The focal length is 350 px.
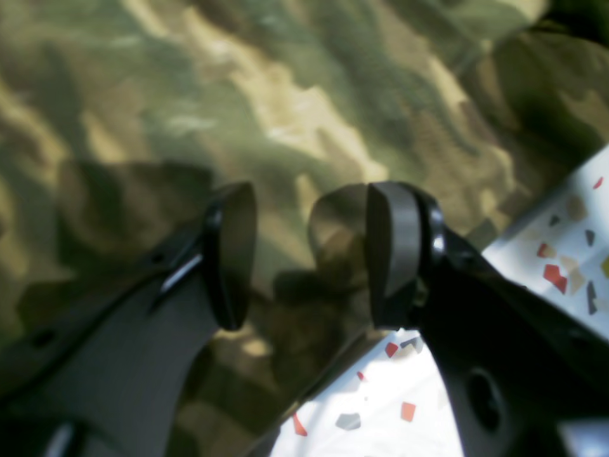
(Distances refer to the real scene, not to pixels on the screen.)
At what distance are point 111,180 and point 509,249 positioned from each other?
0.555 feet

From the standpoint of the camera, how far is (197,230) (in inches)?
3.65

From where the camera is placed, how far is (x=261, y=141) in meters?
0.131

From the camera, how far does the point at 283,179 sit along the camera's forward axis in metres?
0.131

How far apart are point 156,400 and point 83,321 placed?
0.087ft

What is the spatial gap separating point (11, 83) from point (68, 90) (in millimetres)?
18

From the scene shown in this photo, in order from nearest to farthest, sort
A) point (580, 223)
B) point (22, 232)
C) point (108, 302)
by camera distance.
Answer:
point (108, 302)
point (22, 232)
point (580, 223)

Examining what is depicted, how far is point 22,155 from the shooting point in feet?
0.388

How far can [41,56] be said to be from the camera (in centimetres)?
12.0

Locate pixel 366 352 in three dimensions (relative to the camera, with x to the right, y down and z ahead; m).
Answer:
(0.025, 0.050, 0.136)

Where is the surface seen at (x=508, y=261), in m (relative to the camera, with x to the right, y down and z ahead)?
(0.096, 0.016, 0.158)

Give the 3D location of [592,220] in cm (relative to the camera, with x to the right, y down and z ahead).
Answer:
(14.3, -0.4, 16.3)

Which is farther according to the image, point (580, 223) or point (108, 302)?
point (580, 223)

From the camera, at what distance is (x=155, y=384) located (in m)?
0.076

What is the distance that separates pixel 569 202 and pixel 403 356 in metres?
0.111

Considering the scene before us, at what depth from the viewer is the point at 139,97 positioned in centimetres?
12.4

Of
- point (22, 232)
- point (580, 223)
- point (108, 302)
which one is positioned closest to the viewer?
point (108, 302)

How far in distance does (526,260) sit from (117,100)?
18.4 centimetres

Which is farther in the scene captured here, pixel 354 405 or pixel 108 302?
pixel 354 405

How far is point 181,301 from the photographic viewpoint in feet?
0.275

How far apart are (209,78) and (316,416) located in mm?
140

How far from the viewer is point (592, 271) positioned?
6.40 inches
